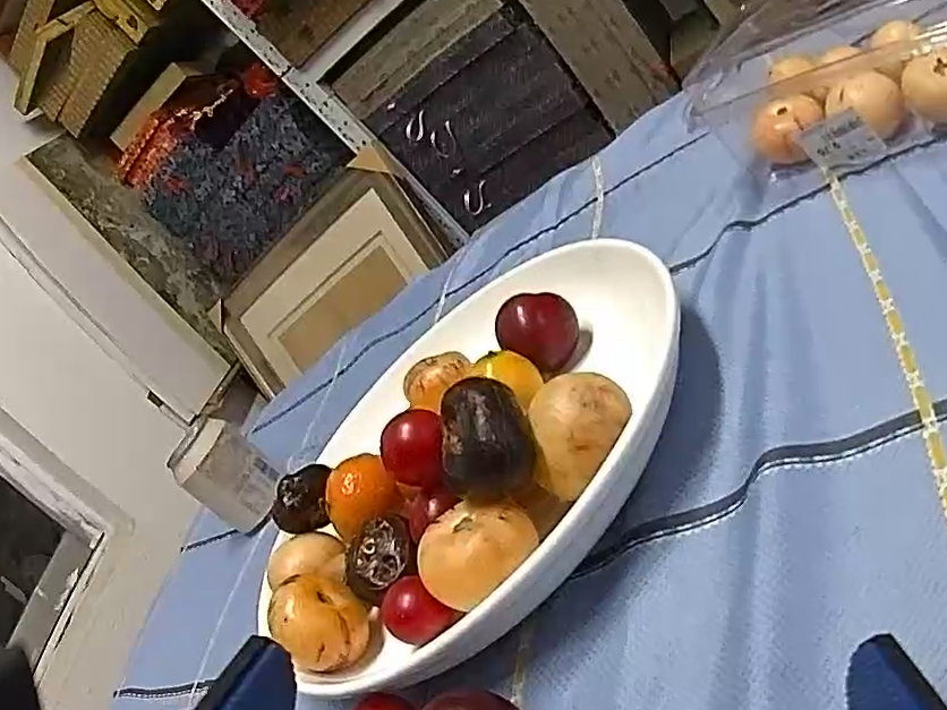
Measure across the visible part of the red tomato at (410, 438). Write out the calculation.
Real size ≈ 2.9 cm
Edge pixels: (410, 409), (410, 484)
Apparent size = 484 - 409 = 75 px
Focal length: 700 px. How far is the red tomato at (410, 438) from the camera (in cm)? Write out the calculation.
Distance from the camera = focal length * real size / apparent size = 700 * 2.9 / 75 = 27.1 cm
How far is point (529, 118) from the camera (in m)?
1.25
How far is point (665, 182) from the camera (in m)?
0.43
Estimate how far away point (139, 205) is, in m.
1.49
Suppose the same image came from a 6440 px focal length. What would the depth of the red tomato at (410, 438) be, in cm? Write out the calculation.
Distance from the camera = focal length * real size / apparent size = 6440 * 2.9 / 75 = 249.0 cm
